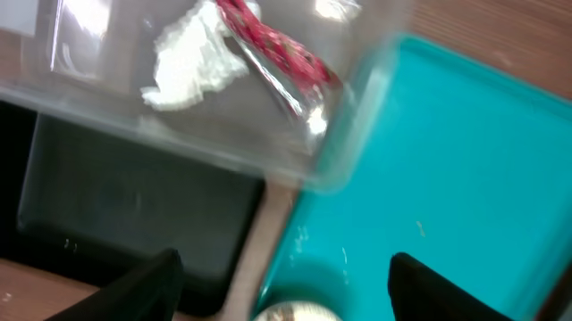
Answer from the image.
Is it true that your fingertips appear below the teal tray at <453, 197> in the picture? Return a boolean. True
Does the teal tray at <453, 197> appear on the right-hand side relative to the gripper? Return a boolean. True
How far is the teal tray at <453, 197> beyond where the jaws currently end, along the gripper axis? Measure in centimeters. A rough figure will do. Around 21 cm
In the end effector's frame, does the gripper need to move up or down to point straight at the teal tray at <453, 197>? Down
